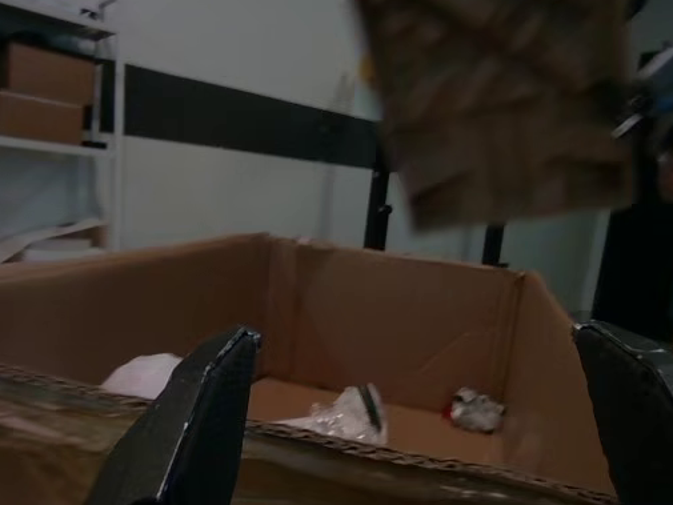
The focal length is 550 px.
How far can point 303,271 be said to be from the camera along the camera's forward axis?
0.57 metres

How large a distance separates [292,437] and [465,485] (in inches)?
1.96

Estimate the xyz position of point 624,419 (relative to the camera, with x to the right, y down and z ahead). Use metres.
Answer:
(0.047, 0.027, 0.086)

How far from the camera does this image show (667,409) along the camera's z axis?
0.07 m

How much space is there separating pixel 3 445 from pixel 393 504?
124 mm

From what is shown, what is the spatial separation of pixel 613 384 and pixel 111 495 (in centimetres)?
7.9

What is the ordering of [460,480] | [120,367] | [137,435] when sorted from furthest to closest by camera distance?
[120,367]
[460,480]
[137,435]

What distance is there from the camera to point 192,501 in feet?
0.23

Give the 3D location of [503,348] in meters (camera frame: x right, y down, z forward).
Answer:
(0.165, 0.095, 0.529)

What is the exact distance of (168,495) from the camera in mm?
66

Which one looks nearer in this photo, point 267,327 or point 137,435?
point 137,435

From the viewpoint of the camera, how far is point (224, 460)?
3.37 inches

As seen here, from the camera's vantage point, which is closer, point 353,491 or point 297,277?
point 353,491

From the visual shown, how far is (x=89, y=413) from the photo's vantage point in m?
0.17

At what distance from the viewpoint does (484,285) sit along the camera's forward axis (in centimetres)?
52.2

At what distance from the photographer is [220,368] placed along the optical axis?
0.286 ft
